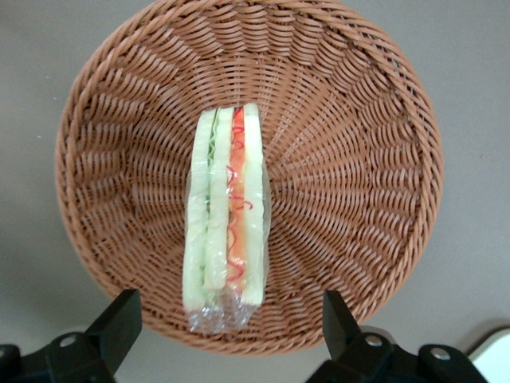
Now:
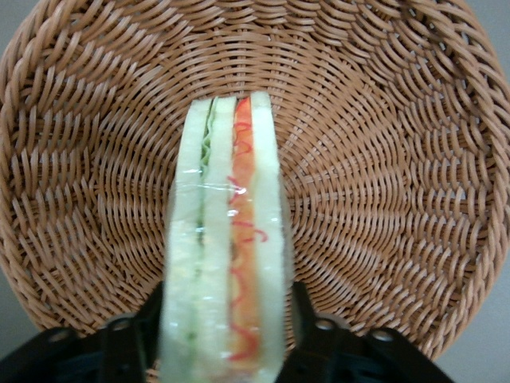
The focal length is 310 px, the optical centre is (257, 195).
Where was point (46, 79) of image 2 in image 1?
[99, 101]
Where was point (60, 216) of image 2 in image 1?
[107, 201]
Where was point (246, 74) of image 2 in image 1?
[241, 89]
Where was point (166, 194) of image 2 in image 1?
[184, 181]
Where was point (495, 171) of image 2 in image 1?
[422, 155]
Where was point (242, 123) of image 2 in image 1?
[238, 127]
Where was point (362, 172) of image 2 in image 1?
[331, 160]
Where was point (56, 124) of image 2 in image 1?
[104, 133]
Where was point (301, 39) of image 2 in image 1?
[281, 61]
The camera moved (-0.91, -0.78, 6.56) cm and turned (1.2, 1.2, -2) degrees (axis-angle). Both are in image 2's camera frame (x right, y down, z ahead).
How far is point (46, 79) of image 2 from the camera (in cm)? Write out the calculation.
Match in image 1: (99, 101)
Lens distortion: small
Corrected for the turn = (99, 101) rotated by (-1.2, -1.2, 2) degrees = (95, 101)
Shift in x = 95 - 46 = 49 px
Pixels from centre = 95 - 257 = -162 px
Depth = (focal length · move right - pixels from centre · move ahead) / shift = (310 · (-0.91) - (-162) · 6.56) / 49 = (-282.1 - (-1062.72)) / 49 = 780.62 / 49 = 15.9 cm
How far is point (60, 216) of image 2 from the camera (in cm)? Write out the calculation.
Match in image 1: (107, 201)
Lens distortion: small
Corrected for the turn = (107, 201) rotated by (-1.2, -1.2, 2) degrees = (99, 202)
Shift in x = 99 - 60 = 39 px
Pixels from centre = 99 - 257 = -158 px
Depth = (focal length · move right - pixels from centre · move ahead) / shift = (310 · (-0.91) - (-158) · 6.56) / 39 = (-282.1 - (-1036.48)) / 39 = 754.38 / 39 = 19.3 cm
